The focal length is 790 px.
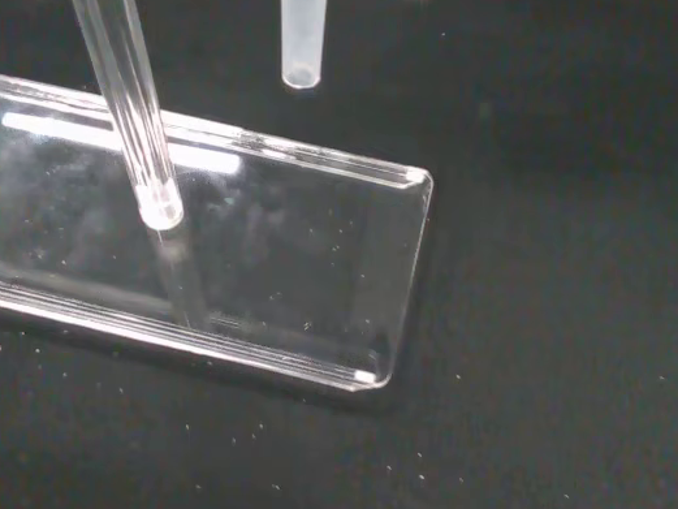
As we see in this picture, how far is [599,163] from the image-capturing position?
1.105 ft

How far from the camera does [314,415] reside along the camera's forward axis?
275 mm

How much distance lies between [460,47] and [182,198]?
148mm

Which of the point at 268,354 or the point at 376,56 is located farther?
the point at 376,56

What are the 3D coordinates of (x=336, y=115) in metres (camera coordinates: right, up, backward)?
(-0.001, 0.061, -0.344)

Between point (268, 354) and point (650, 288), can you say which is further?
point (650, 288)

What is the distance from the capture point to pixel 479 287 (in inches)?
11.96

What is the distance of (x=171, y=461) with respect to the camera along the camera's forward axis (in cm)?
26.5

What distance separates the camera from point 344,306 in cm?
29.5

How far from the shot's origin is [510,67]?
1.190ft

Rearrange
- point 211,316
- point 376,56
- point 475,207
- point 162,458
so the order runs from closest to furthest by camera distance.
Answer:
point 162,458 → point 211,316 → point 475,207 → point 376,56

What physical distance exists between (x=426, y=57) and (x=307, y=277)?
12.8 cm

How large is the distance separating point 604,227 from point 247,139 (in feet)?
0.490

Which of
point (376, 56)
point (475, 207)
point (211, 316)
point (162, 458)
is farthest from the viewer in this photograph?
point (376, 56)

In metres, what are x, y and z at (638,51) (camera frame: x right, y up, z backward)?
(0.138, 0.094, -0.371)

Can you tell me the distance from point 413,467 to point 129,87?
0.152m

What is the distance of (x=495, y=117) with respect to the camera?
1.138 ft

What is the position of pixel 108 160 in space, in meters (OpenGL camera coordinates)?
(-0.093, 0.038, -0.323)

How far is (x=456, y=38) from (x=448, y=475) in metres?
0.204

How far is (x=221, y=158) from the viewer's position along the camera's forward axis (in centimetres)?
32.6

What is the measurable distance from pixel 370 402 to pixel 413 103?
0.459 feet

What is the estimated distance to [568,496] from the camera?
0.265 meters

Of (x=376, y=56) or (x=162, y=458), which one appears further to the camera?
(x=376, y=56)
